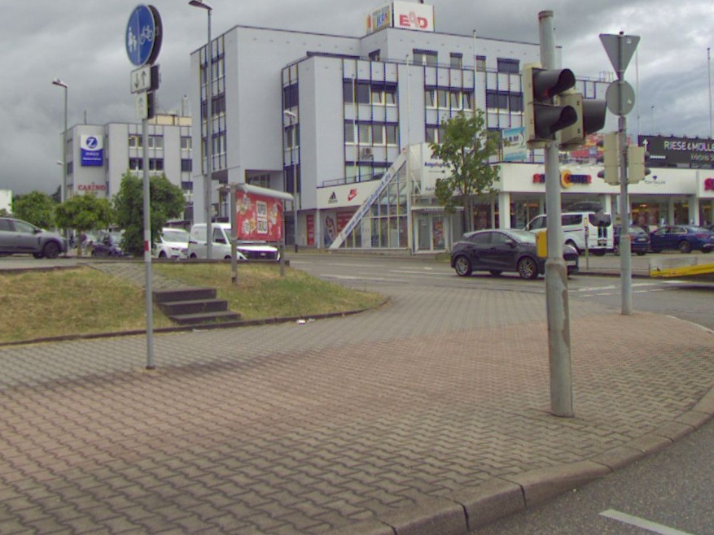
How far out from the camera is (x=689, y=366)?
8.43 meters

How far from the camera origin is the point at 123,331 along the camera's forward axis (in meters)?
9.99

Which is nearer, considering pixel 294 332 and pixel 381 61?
pixel 294 332

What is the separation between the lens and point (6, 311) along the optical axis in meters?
9.78

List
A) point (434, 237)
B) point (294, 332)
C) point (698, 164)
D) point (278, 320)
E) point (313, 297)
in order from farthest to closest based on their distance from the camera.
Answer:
1. point (698, 164)
2. point (434, 237)
3. point (313, 297)
4. point (278, 320)
5. point (294, 332)

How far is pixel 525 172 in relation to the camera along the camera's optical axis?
4446 centimetres

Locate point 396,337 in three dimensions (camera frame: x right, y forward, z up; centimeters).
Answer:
(45, 1024, -82)

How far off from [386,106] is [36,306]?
53654mm

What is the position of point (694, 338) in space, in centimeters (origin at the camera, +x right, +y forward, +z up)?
(402, 1062, -80)

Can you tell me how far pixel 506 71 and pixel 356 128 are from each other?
1902 centimetres

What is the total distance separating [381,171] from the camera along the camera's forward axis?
2081 inches

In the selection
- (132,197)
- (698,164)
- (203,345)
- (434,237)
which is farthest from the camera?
(698,164)

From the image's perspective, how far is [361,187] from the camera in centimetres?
5400

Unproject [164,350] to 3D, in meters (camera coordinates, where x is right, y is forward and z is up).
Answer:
(-2.13, 8.78, -0.89)

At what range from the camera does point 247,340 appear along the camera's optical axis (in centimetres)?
965

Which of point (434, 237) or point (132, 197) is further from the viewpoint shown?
point (434, 237)

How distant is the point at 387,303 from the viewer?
14.4 metres

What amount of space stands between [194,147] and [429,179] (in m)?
30.6

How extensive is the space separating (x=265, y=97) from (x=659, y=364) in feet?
183

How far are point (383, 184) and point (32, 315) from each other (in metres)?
37.6

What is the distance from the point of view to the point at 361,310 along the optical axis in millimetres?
13212

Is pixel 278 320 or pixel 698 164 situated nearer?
pixel 278 320

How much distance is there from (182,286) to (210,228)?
11456 millimetres
